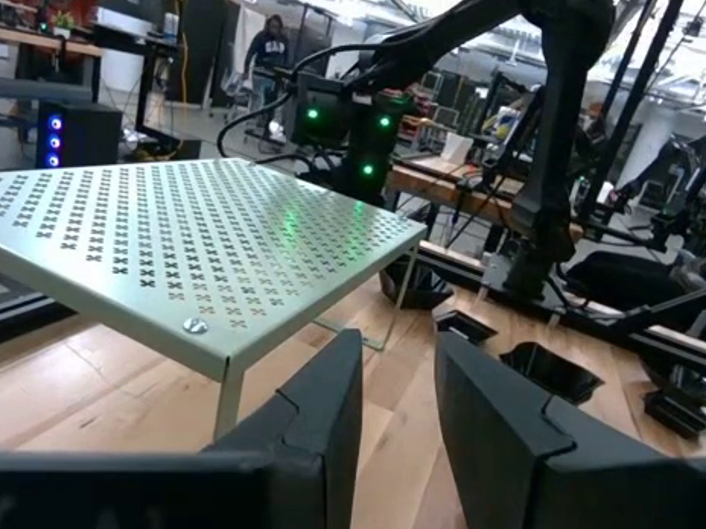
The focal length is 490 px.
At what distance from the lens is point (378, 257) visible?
0.331 metres

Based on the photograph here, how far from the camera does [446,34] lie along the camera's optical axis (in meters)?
0.552

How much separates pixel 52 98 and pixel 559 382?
315.1 centimetres

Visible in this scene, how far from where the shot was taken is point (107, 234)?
0.828 feet

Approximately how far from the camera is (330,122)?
0.551 m

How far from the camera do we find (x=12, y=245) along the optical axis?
0.215 metres

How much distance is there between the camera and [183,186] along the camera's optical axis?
14.50 inches

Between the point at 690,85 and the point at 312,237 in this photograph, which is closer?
the point at 312,237

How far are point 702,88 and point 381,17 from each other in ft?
8.921

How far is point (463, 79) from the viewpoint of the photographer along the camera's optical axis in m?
3.771

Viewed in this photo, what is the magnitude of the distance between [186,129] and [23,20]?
5.220 feet

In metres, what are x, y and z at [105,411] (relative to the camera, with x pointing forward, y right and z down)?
(0.325, -0.163, 0.097)

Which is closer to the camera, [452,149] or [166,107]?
[452,149]

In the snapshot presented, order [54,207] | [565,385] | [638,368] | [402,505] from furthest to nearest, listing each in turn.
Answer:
[638,368], [565,385], [402,505], [54,207]

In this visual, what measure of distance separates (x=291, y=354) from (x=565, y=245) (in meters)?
0.457

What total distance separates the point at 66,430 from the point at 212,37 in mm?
3991

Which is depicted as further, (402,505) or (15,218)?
(402,505)

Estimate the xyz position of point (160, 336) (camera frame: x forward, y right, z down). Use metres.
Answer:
(0.186, -0.072, 0.027)

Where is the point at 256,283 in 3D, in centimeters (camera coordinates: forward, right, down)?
(24.4, -4.7, 0.9)

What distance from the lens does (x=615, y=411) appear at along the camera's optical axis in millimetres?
508

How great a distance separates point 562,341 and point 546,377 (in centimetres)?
17.4

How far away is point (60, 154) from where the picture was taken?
277.8 centimetres

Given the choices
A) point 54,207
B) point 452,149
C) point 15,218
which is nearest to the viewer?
point 15,218
